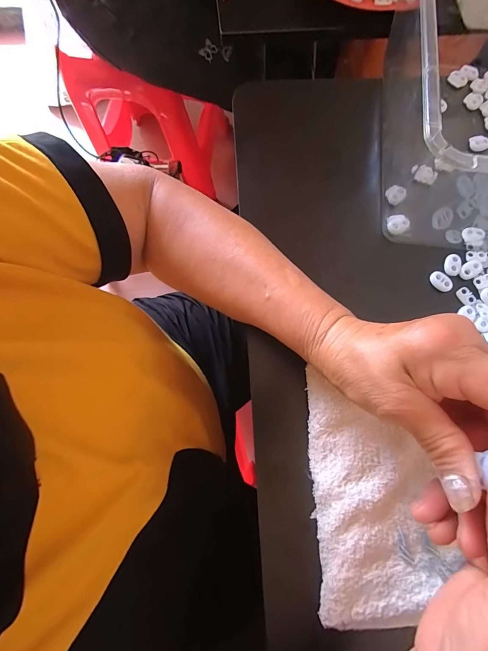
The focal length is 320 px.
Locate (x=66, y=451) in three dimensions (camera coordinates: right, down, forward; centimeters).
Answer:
(-9.7, 6.9, 19.9)

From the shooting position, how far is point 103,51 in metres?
0.690

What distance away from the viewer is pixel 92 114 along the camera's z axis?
0.935m

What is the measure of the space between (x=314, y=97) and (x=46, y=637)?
0.504 metres

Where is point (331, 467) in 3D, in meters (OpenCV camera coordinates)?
(0.071, 0.110, 0.254)

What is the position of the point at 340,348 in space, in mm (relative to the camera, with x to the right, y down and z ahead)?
(63, 13, 199)

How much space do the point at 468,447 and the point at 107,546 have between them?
0.208 meters

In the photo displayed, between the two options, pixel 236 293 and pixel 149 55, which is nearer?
pixel 236 293

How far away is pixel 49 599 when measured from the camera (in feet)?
0.583

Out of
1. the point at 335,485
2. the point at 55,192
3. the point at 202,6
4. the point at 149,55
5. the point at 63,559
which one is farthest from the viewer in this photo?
the point at 149,55

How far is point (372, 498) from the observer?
0.241 m

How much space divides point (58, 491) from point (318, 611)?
0.202 m

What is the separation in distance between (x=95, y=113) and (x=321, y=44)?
2.403ft

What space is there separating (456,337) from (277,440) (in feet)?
0.601

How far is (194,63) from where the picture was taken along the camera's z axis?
67.2 centimetres

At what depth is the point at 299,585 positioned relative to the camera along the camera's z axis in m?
0.252

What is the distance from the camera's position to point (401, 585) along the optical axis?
0.236m

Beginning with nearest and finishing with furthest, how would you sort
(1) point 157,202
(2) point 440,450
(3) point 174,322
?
(2) point 440,450 < (1) point 157,202 < (3) point 174,322

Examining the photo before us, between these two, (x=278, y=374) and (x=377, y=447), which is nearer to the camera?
(x=377, y=447)

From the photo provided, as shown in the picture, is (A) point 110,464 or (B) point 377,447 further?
(B) point 377,447

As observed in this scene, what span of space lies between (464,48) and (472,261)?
0.433 metres

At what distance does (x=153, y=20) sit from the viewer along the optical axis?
2.008 feet

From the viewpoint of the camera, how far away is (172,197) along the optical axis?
0.278 m
